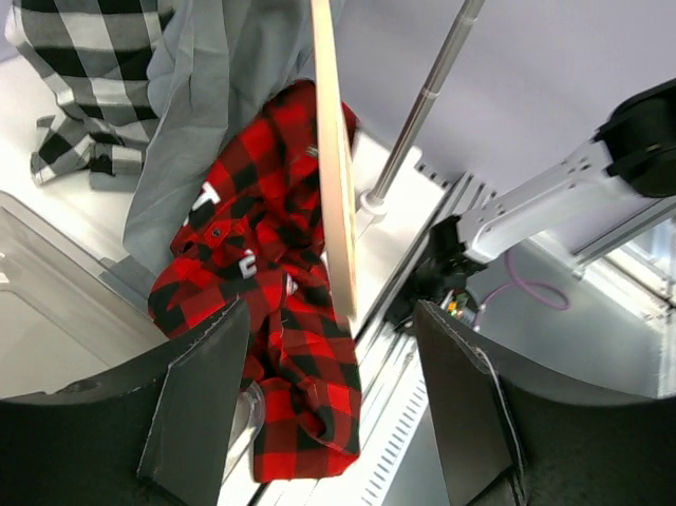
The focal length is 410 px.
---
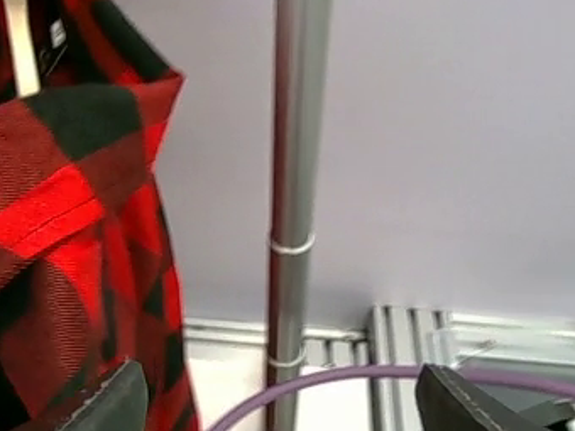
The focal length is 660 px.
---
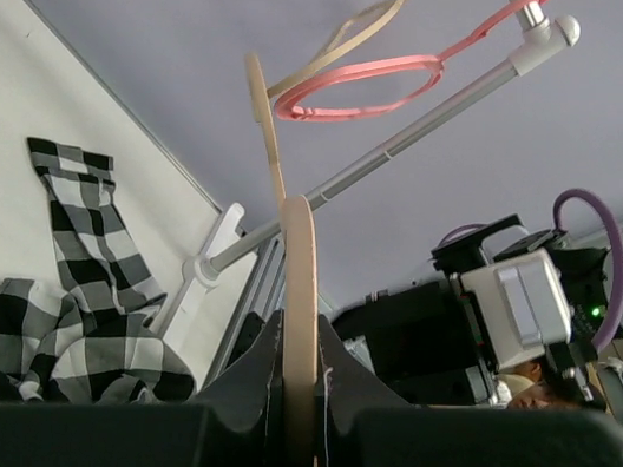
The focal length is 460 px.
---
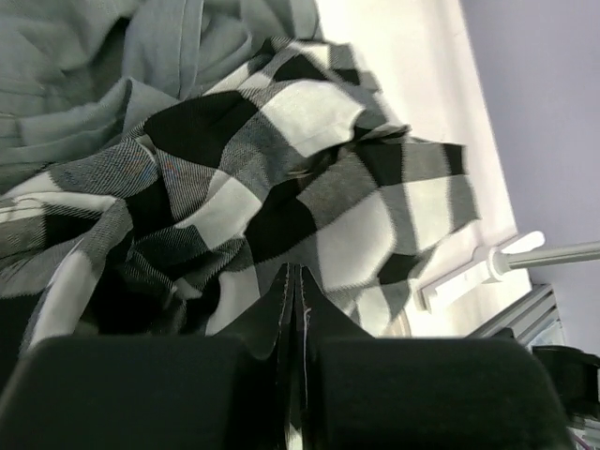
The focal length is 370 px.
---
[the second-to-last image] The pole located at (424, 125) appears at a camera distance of 0.507 m.
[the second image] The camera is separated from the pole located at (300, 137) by 0.271 m.
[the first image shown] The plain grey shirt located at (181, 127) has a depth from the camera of 0.450 m.
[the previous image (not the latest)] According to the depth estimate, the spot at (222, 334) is 0.698 m from the camera.
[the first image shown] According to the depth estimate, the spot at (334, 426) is 0.418 m from the camera.
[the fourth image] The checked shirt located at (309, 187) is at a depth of 0.187 m.
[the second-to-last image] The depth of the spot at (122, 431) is 0.033 m.
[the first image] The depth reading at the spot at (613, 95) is 0.643 m.
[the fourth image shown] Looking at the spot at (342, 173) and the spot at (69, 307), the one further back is the spot at (342, 173).
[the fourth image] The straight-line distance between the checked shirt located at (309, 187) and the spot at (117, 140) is 0.094 m.
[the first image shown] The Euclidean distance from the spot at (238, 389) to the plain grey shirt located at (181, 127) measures 0.397 m.
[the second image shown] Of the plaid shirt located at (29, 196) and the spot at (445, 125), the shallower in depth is the plaid shirt located at (29, 196).
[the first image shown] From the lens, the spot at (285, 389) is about 0.462 m away.
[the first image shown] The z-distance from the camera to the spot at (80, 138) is 0.570 m.
